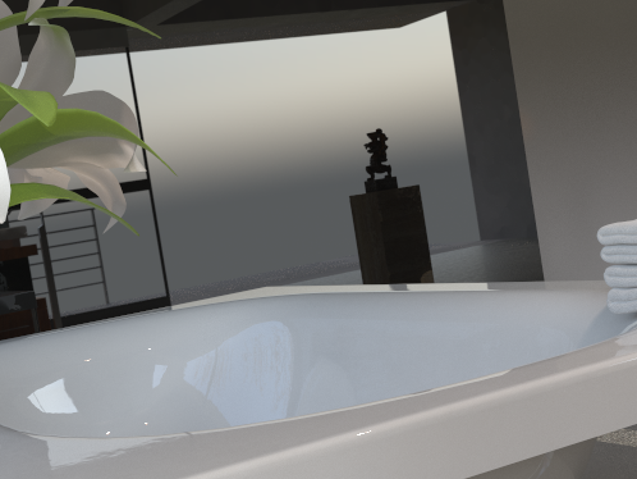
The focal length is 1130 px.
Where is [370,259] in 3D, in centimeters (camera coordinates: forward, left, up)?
(497, -22, -9)

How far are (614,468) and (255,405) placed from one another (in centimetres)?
87

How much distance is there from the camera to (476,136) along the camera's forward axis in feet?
17.4

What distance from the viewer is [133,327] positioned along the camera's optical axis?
9.75 ft

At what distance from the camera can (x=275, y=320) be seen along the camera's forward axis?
9.51 ft

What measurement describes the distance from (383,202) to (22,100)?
436 centimetres

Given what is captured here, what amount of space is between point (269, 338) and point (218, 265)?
1.72 m

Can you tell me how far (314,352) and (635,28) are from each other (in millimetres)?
3718

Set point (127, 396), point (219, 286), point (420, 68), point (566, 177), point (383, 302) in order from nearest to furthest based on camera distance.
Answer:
1. point (383, 302)
2. point (127, 396)
3. point (219, 286)
4. point (420, 68)
5. point (566, 177)

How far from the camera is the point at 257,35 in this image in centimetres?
473

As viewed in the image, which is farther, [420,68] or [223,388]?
[420,68]

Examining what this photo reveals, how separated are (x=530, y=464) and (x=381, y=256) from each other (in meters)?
3.42

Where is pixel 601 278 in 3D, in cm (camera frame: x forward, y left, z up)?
(566, -137, -19)

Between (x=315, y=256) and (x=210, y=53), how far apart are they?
0.96 metres

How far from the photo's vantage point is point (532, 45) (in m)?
5.50

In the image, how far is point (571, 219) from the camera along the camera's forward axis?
5577 mm

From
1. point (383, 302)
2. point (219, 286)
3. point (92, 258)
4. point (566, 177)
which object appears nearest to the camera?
point (383, 302)

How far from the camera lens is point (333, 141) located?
16.1 feet

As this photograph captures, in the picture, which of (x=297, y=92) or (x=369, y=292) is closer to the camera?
(x=369, y=292)

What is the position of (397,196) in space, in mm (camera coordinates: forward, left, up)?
(5055, -343, 188)

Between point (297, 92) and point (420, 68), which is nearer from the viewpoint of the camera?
point (297, 92)

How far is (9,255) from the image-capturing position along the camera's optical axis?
4.14 meters

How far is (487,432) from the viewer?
1.28 m
